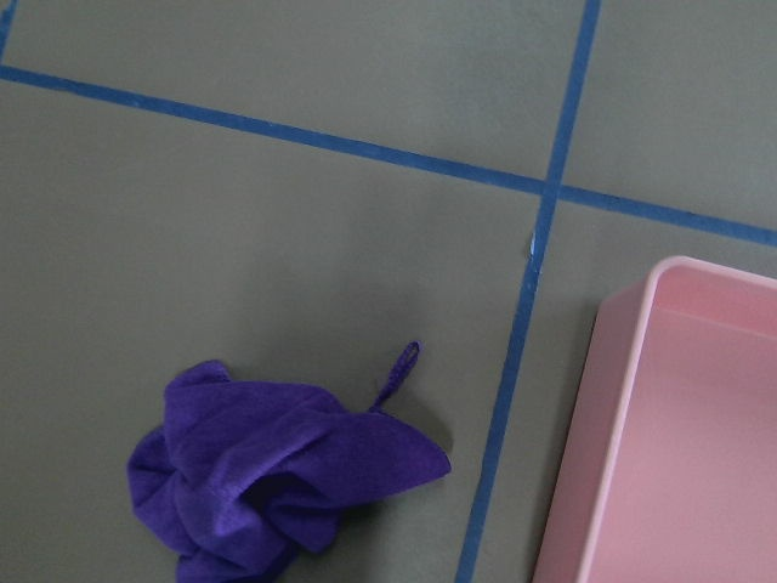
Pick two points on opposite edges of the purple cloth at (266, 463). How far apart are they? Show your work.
True size ≈ 18.0 cm
Edges: (132, 499), (409, 426)
Size in the image = √((409 - 132)² + (499 - 426)²) = 286 px
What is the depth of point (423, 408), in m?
0.36
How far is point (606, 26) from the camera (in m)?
0.37
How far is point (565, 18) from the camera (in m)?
0.37
